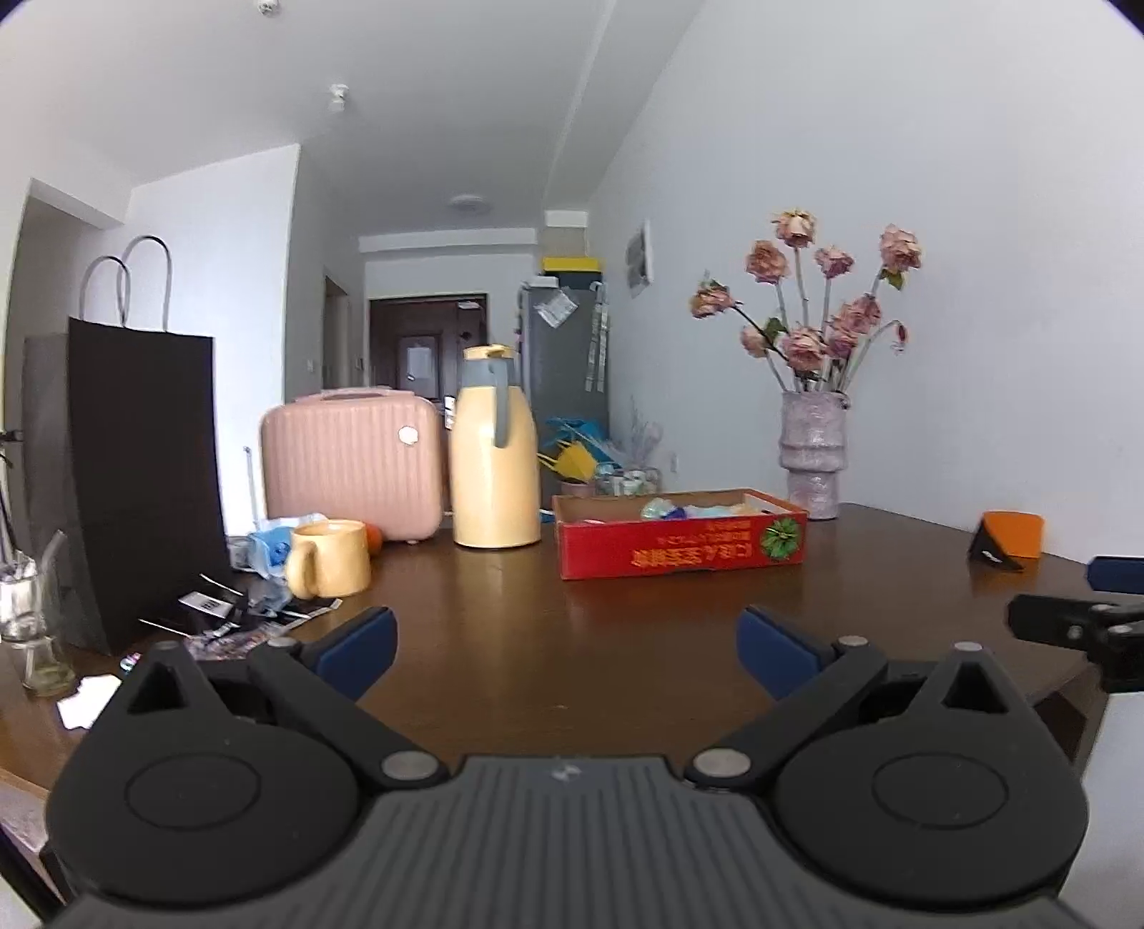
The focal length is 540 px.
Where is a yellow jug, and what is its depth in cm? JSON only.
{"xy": [497, 451], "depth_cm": 79.4}
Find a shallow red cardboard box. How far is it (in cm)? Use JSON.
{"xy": [683, 547], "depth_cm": 64.9}
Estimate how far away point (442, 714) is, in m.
0.342
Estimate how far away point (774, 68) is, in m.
1.124
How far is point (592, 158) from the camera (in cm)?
302.7
